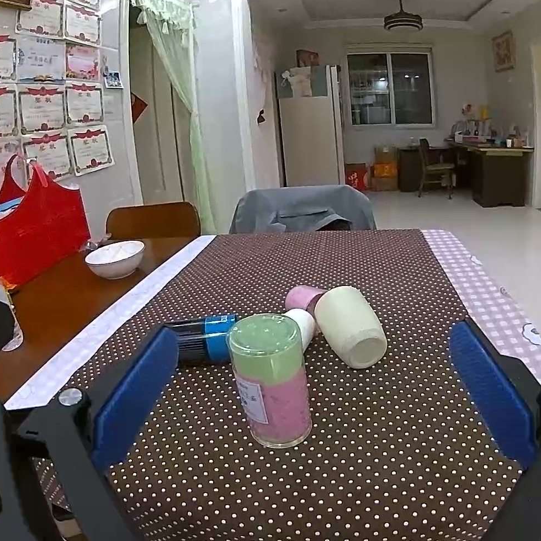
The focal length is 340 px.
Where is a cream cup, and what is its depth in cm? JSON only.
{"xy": [351, 327], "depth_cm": 40.6}
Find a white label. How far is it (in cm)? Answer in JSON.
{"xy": [252, 402], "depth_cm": 27.8}
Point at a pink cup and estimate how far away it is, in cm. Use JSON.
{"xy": [304, 299], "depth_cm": 49.6}
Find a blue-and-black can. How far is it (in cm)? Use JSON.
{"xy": [202, 338], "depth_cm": 41.0}
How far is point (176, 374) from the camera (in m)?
0.41
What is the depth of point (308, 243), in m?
0.89
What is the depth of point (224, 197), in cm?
263.8
